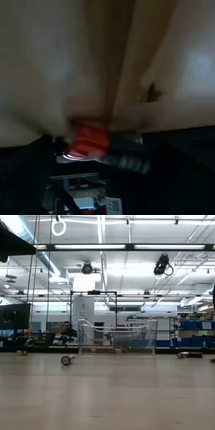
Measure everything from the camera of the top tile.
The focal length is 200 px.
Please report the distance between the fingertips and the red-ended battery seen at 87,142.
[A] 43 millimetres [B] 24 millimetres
B
